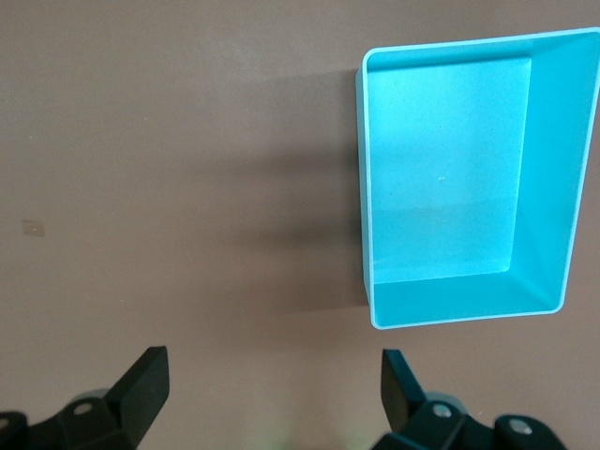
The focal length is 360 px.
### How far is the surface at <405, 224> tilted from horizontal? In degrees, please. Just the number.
0

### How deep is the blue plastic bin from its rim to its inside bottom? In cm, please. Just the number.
9.6

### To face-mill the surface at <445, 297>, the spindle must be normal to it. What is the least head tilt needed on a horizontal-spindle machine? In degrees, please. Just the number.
3

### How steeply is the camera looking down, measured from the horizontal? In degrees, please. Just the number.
72

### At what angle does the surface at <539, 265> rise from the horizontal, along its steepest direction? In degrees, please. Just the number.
86

